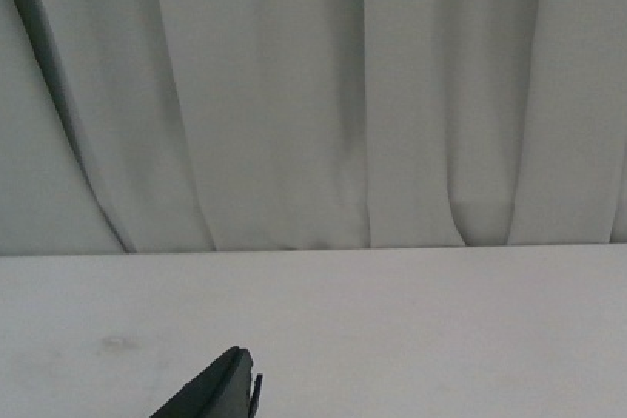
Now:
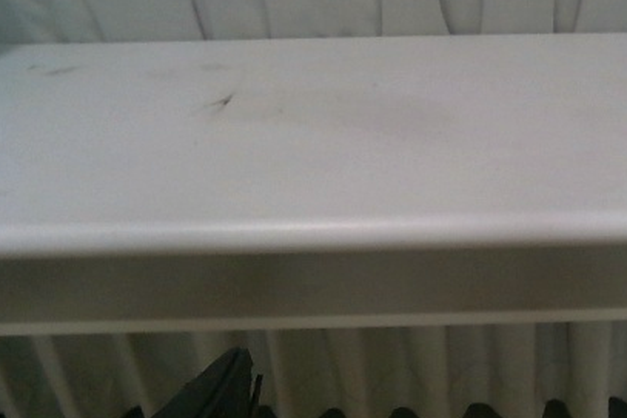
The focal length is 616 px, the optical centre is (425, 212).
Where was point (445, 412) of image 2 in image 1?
hidden
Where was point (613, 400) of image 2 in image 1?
hidden
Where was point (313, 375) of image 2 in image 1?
hidden
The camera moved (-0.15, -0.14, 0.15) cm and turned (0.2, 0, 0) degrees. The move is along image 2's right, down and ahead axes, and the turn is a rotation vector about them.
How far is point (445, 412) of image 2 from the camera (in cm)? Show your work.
Match in image 1: hidden, so can't triangulate
Depth by eye ≈ 93.8 cm
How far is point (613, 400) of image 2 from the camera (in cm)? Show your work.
Match in image 1: hidden, so can't triangulate
Depth by eye ≈ 98.1 cm
